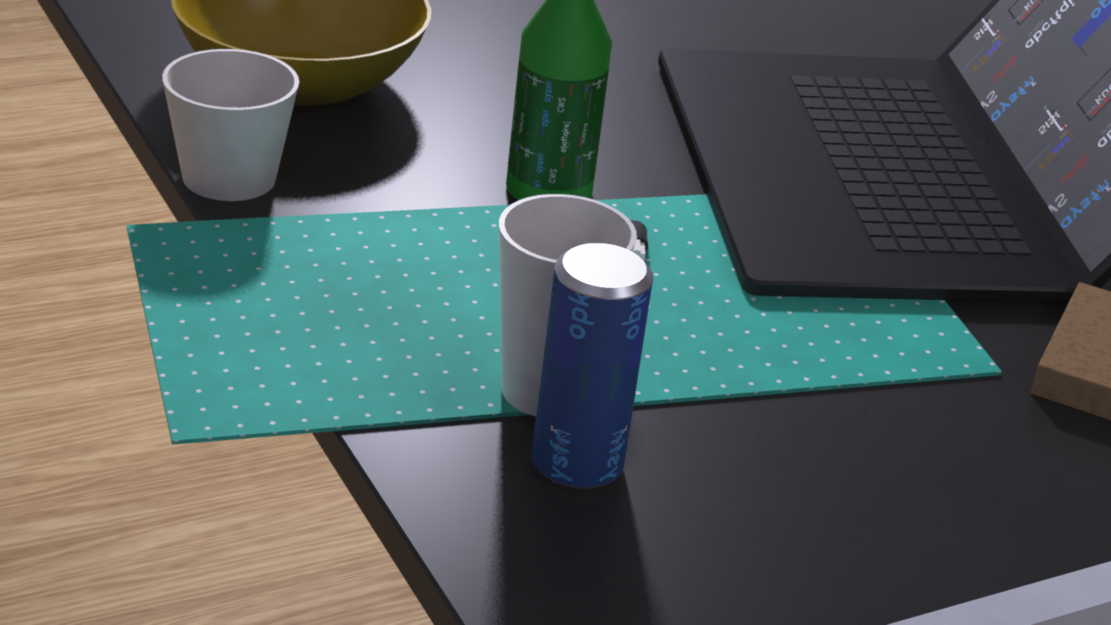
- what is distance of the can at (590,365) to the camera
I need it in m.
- about 1.07 m
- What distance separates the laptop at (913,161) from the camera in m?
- about 1.46 m
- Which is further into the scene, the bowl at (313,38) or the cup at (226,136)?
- the bowl
